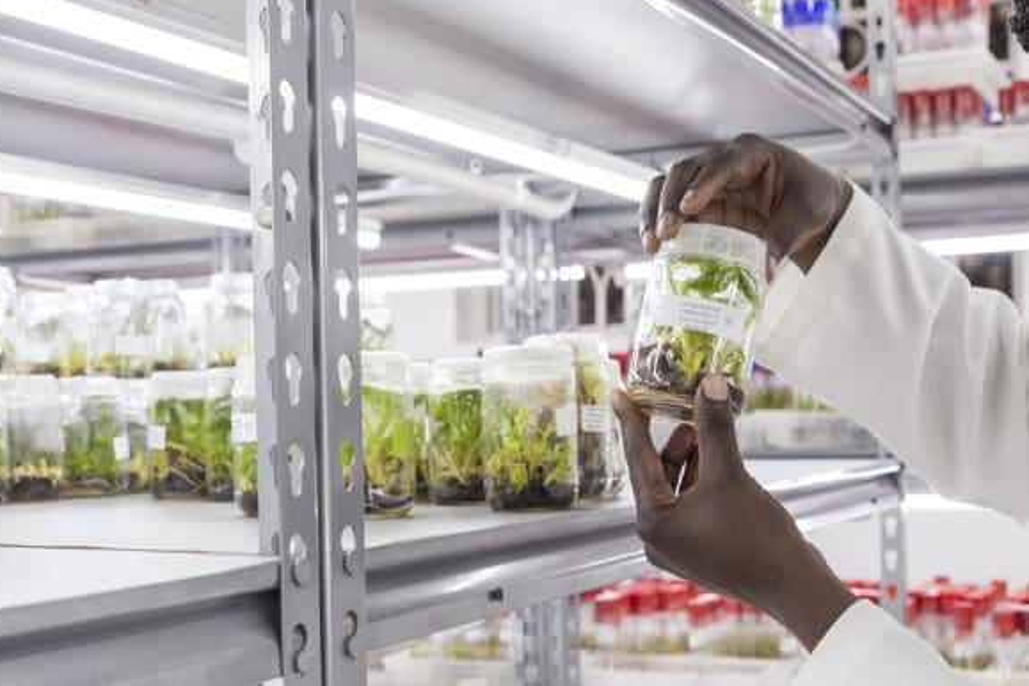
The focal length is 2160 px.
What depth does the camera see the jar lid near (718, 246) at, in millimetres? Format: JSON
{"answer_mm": 1319}
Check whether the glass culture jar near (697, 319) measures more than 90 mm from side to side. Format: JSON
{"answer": false}
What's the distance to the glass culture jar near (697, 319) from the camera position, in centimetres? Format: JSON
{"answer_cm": 128.9}
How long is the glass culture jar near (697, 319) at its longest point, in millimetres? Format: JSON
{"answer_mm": 120}
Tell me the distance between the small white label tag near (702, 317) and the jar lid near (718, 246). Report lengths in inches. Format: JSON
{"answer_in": 2.1}
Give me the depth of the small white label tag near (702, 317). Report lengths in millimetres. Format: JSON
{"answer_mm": 1289}
